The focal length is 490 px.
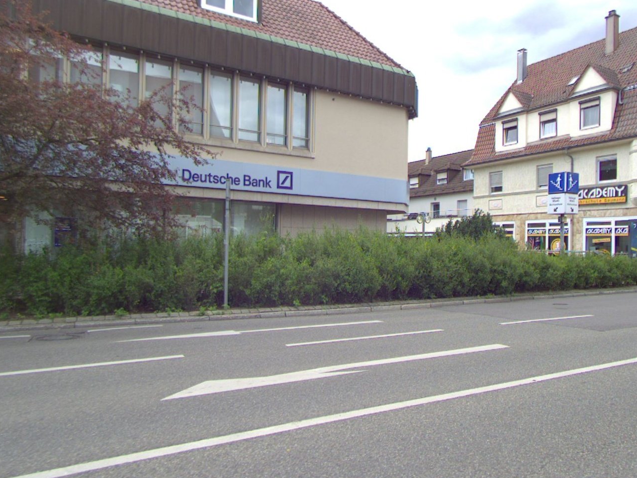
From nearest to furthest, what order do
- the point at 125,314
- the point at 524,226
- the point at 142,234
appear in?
the point at 125,314 → the point at 142,234 → the point at 524,226

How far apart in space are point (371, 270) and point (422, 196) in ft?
111

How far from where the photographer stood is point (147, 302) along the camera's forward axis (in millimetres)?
10793

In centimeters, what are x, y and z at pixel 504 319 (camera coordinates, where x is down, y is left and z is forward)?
(147, -352, 923)

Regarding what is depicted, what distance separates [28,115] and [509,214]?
2960cm

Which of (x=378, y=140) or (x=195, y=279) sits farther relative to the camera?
(x=378, y=140)

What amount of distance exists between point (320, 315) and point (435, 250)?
480 cm

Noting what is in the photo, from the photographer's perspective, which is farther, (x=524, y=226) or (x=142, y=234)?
(x=524, y=226)

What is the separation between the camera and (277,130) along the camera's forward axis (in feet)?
57.6

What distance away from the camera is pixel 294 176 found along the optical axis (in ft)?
57.4

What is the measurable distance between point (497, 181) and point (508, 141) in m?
2.70

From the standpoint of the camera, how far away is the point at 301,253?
12580 mm

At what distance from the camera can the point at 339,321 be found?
9.09m

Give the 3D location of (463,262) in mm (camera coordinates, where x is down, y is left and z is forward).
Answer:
(643, -4035, 13518)

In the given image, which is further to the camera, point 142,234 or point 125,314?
point 142,234

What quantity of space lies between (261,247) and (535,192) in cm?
2455

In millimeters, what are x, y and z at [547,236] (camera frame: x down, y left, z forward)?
(-215, -16841, 35659)

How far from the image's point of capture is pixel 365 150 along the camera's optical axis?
1916cm

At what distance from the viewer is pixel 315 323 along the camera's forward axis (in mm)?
8757

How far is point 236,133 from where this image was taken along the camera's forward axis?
1697 centimetres

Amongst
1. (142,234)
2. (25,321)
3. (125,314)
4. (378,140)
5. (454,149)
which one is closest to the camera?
(25,321)

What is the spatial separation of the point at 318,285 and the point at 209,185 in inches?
238

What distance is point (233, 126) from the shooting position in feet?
54.0
